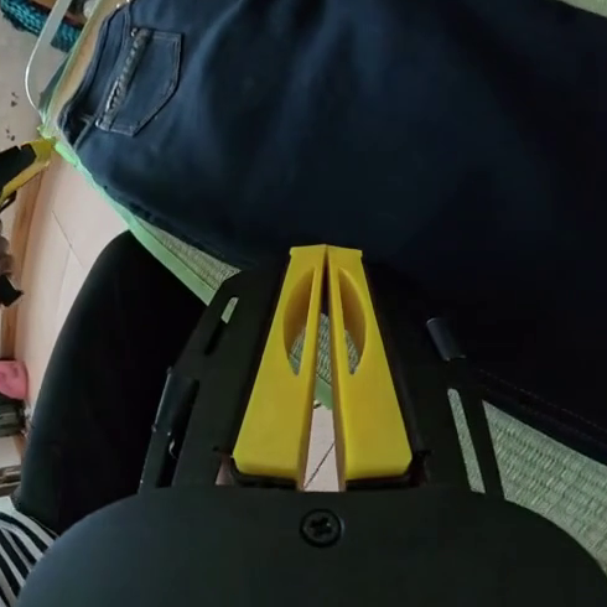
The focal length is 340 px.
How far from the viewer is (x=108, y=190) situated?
0.38 metres

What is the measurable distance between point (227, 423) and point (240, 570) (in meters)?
0.03

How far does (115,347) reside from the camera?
1.161ft

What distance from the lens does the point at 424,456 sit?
0.06 metres

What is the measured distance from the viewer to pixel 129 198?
364 millimetres

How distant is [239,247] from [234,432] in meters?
0.23

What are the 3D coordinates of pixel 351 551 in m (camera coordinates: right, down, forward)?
(0.007, 0.038, 0.046)

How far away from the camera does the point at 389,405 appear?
7.3 cm

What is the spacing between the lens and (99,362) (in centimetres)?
34.7

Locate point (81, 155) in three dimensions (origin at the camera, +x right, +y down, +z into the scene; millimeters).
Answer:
(-329, -206, 421)

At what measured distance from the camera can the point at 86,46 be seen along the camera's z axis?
589 millimetres

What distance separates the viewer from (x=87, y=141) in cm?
41.4

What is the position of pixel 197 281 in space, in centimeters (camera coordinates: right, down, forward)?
(-10.6, -2.1, 34.1)

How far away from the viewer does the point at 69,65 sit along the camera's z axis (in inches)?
24.85
